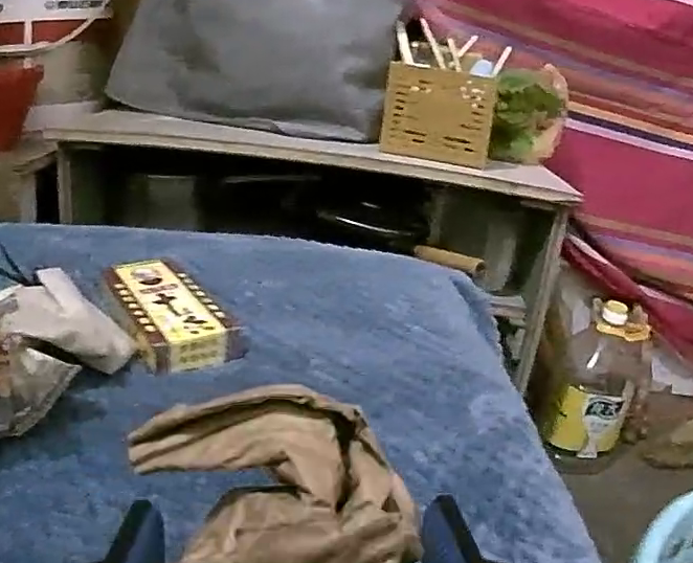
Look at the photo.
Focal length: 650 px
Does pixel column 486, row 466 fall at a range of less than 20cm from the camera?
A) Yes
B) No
B
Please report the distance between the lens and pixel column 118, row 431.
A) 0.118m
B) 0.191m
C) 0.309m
C
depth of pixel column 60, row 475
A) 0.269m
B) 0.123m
A
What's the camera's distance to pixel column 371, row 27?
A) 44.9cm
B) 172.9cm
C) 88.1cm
C
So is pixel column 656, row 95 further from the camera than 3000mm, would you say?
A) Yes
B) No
B
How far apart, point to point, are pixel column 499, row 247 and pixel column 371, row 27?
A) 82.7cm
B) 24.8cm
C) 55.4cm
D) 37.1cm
D
